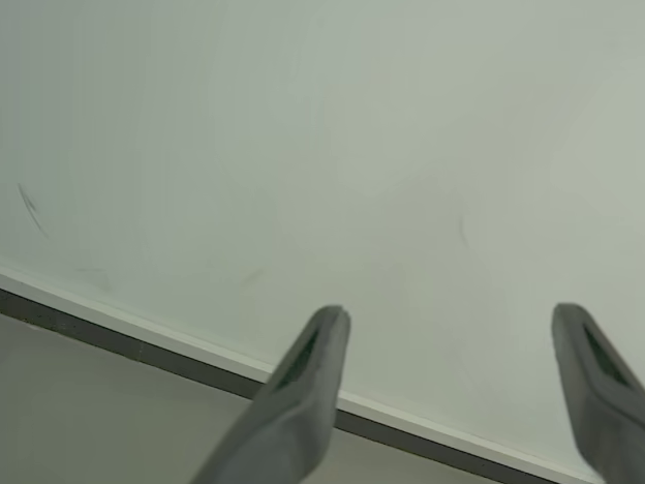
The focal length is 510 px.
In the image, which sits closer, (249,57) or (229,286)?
(249,57)

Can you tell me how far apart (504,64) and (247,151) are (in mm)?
288

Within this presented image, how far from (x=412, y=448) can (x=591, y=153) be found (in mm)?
499

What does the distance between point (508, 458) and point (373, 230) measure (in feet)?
1.38

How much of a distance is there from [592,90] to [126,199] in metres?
0.53

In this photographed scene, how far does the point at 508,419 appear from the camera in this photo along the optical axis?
27.12 inches

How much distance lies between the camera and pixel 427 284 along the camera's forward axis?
617 mm

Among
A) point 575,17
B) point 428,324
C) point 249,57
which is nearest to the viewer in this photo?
point 575,17

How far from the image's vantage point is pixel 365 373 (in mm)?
698

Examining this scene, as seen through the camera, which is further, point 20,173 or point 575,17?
point 20,173

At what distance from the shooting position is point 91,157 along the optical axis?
0.63 metres

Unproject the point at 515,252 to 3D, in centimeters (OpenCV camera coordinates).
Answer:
(22.9, 1.2, 57.3)

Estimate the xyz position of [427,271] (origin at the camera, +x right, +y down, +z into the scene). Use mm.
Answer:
(128, 36, 609)

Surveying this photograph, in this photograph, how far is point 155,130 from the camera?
601 mm

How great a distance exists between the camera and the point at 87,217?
66.8 cm

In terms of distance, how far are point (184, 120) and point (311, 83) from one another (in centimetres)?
14.5

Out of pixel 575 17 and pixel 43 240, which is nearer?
pixel 575 17

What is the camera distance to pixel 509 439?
0.70 meters

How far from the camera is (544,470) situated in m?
0.70

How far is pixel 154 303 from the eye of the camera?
710 mm

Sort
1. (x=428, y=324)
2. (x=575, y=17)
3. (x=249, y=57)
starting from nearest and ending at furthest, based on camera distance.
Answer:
1. (x=575, y=17)
2. (x=249, y=57)
3. (x=428, y=324)

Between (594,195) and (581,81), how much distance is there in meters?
0.13

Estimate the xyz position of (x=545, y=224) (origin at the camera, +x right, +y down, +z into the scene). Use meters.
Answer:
(0.256, -0.022, 0.550)
